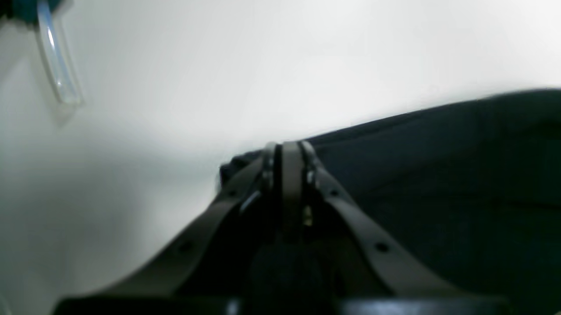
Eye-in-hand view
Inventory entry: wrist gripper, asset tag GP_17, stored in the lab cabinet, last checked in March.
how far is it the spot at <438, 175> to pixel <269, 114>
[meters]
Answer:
0.154 m
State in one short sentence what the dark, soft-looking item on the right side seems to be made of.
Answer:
It seems to be made of fabric.
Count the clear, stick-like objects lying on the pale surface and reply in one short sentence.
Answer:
There is one clear, stick-like object.
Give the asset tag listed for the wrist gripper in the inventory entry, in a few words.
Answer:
GP_17
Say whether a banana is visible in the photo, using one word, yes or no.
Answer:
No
